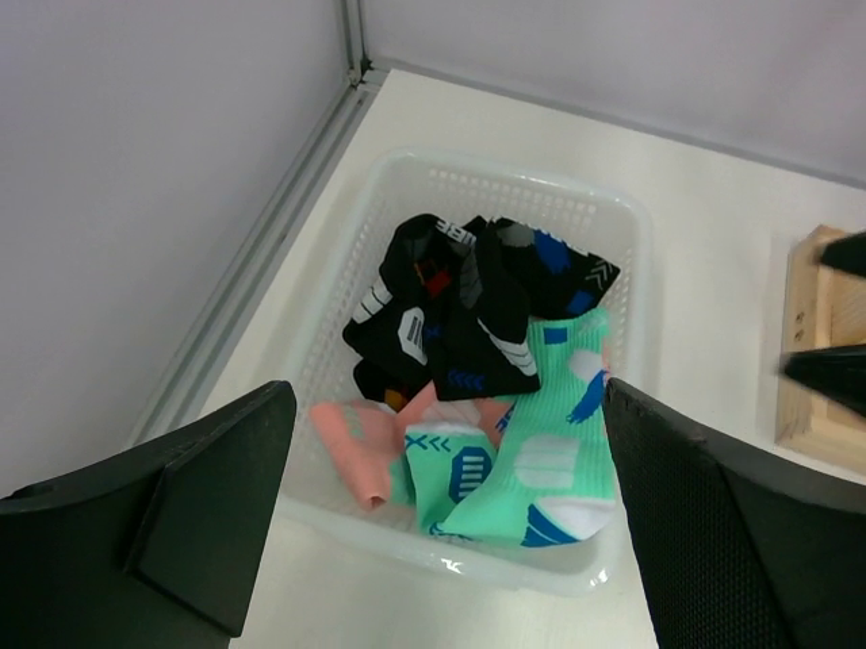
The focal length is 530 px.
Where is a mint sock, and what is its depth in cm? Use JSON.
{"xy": [548, 492], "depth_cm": 35.0}
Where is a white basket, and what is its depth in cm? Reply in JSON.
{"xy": [413, 181], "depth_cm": 51.7}
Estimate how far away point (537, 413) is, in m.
0.429
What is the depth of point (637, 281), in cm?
44.5
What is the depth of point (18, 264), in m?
0.355
